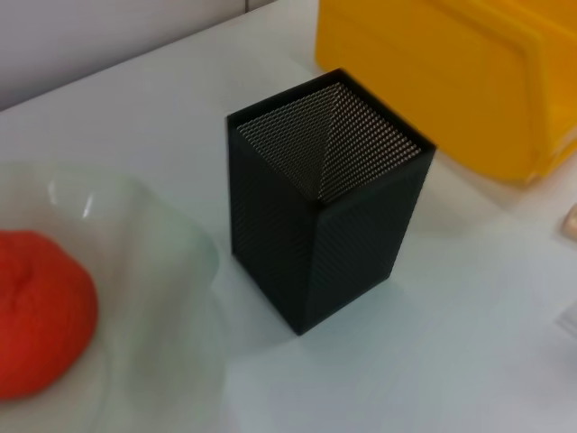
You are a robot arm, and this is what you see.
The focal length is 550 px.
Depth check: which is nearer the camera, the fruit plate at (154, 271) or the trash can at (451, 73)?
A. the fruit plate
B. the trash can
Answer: A
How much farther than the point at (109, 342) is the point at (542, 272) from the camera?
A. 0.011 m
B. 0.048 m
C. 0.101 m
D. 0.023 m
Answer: B
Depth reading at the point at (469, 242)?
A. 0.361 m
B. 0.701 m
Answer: A
